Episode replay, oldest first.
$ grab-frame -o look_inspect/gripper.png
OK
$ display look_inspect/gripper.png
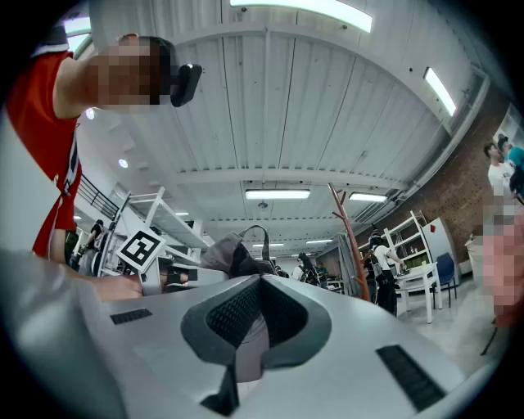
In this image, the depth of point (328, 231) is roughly 4.61 meters.
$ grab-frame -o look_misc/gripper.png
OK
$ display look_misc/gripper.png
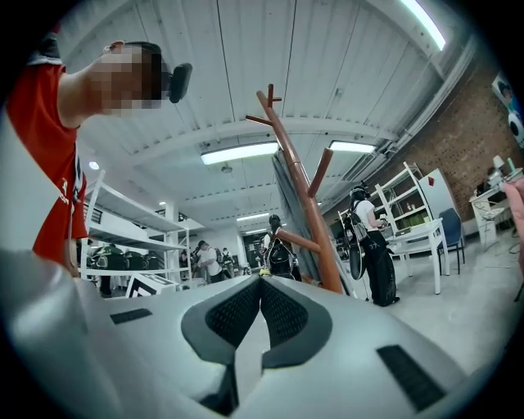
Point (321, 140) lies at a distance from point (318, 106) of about 0.77 meters.
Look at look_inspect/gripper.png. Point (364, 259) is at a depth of 0.51 meters.
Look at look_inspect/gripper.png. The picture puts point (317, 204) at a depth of 3.13 meters.
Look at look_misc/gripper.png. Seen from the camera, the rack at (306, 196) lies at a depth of 0.24 meters.
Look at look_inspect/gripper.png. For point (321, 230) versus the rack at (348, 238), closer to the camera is the rack at (348, 238).
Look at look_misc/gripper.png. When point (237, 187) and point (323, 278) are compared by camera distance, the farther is point (237, 187).
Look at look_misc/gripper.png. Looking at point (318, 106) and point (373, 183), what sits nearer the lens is point (318, 106).
